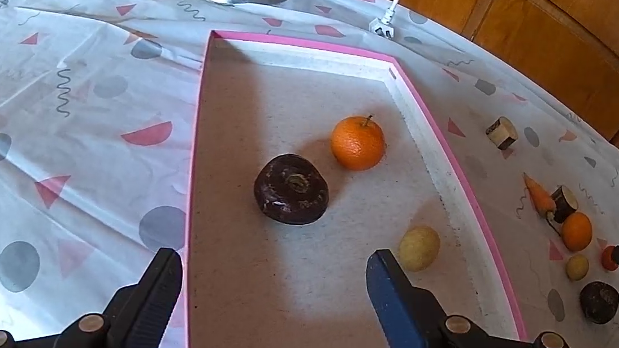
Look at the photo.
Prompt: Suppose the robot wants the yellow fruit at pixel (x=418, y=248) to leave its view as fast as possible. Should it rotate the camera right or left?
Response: left

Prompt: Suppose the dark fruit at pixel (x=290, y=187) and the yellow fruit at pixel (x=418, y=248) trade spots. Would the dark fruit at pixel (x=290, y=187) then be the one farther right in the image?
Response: yes

